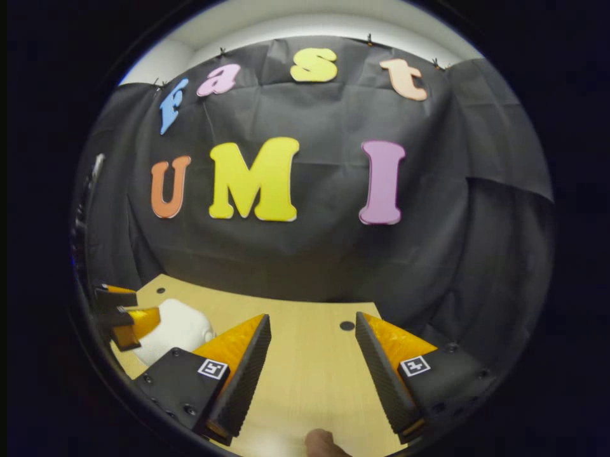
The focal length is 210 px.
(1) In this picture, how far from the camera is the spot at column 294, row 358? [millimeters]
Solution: I'd estimate 479 mm.
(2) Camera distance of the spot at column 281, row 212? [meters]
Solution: Depth: 0.682 m.
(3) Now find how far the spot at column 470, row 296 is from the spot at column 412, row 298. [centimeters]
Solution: roughly 28.5 cm
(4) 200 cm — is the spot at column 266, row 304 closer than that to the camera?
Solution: yes
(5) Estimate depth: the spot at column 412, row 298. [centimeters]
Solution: Looks like 74.8 cm.
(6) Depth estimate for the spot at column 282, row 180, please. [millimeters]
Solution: Somewhere near 666 mm.
